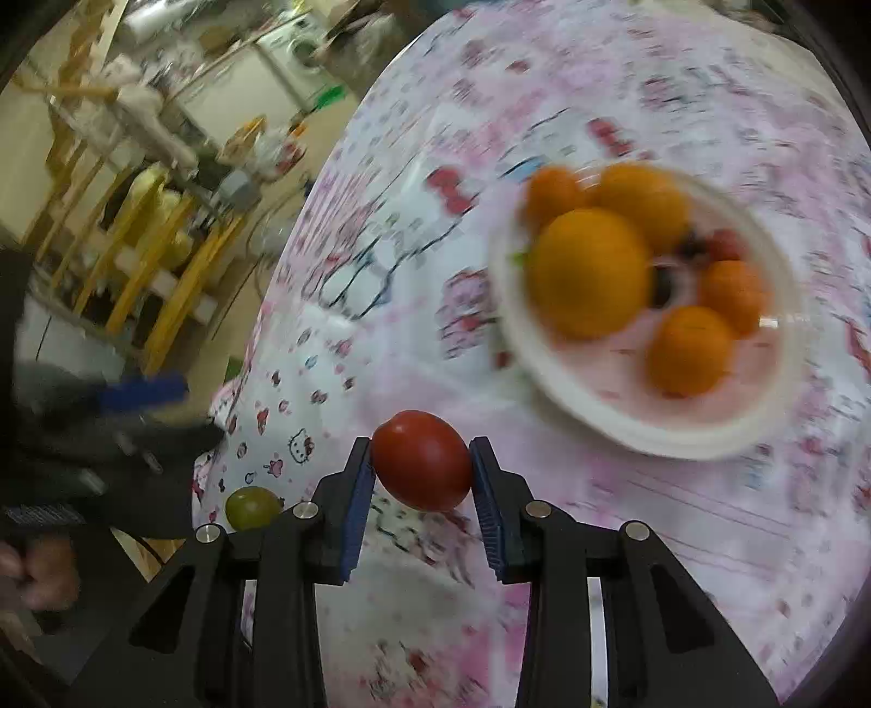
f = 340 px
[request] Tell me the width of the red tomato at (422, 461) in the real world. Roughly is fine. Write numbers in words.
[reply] Four centimetres
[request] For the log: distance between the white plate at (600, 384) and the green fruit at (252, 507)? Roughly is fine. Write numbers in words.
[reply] Nineteen centimetres
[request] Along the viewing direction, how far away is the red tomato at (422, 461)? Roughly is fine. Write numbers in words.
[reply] Eleven centimetres
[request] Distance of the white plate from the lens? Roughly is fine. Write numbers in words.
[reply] Fourteen centimetres
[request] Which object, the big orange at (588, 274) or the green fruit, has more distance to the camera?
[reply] The green fruit
